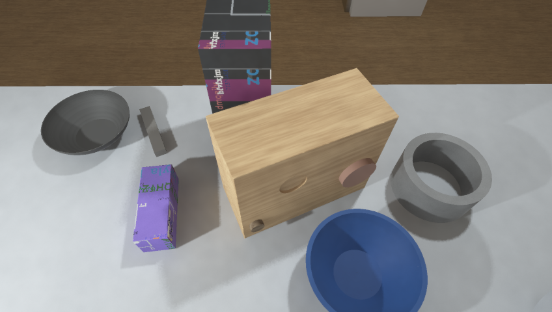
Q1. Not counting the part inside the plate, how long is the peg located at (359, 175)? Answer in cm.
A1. roughly 0.8 cm

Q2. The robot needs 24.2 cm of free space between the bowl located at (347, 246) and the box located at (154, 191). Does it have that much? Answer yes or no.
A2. no

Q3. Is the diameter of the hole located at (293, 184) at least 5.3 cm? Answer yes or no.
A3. no

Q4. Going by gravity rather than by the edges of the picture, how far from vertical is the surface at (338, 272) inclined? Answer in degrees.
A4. roughly 90 deg

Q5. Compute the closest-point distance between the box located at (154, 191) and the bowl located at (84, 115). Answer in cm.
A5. roughly 6.3 cm

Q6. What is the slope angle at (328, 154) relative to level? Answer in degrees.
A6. roughly 90 deg

